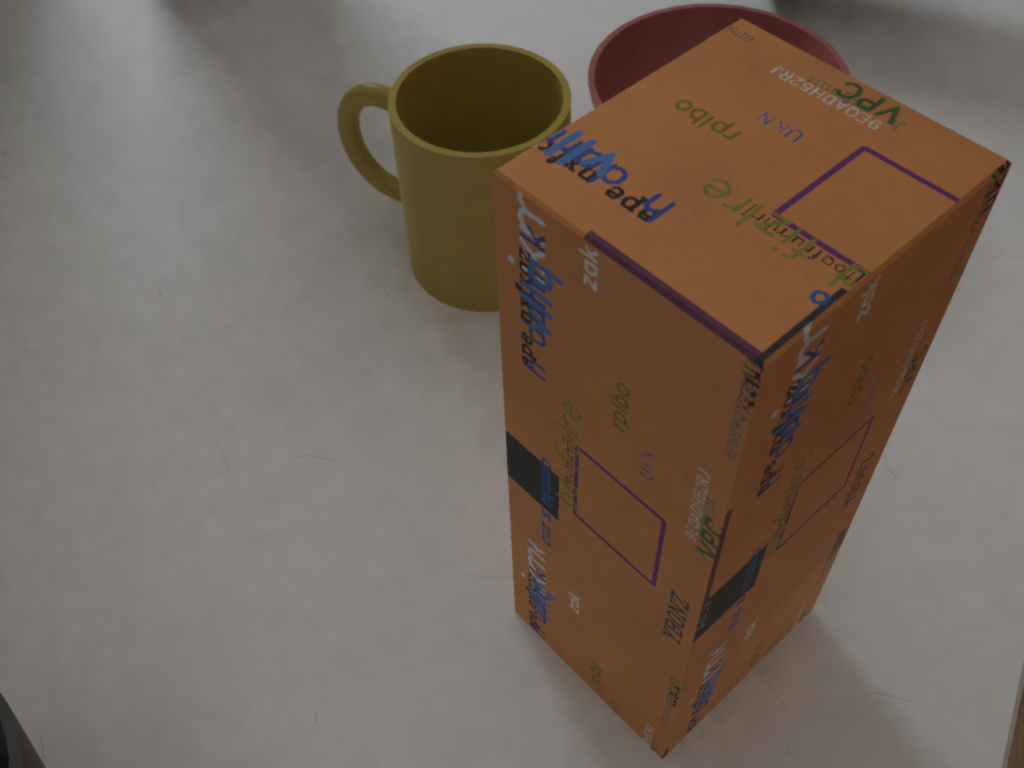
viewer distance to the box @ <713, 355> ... 0.189 m
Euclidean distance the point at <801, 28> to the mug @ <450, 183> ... 0.219 m
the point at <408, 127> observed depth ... 0.439 m
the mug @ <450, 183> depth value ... 0.403 m
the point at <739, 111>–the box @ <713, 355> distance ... 0.063 m
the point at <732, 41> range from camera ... 0.237 m
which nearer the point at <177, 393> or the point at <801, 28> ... The point at <177, 393>
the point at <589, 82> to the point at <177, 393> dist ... 0.233 m
